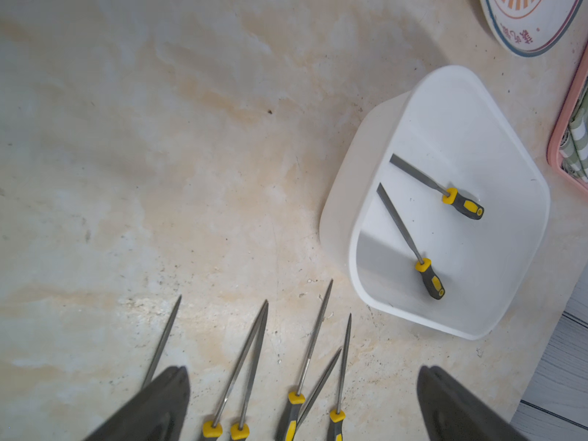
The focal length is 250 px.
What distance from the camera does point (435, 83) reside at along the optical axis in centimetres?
15.8

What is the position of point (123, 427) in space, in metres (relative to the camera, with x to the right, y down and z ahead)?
(-0.045, 0.051, 0.062)

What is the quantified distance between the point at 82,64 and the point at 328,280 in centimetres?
22.1

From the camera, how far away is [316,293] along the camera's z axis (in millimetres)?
233

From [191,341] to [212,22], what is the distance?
0.21 m

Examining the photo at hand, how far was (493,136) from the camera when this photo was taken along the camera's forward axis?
0.689 ft

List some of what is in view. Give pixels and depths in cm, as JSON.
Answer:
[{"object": "white storage box", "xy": [461, 114], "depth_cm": 20.0}]

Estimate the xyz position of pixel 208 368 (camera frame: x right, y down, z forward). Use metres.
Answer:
(-0.071, 0.116, 0.201)

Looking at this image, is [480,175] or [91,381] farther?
[480,175]

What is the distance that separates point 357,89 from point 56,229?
22.5cm

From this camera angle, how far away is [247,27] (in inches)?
6.37

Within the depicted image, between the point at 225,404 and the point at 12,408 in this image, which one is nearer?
the point at 12,408

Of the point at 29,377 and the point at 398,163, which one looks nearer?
the point at 29,377

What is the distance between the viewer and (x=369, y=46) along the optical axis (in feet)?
0.66

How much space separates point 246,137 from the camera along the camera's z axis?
0.18 metres

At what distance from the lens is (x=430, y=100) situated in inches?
7.56

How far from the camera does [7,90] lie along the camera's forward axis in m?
0.12

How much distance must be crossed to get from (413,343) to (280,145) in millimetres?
294
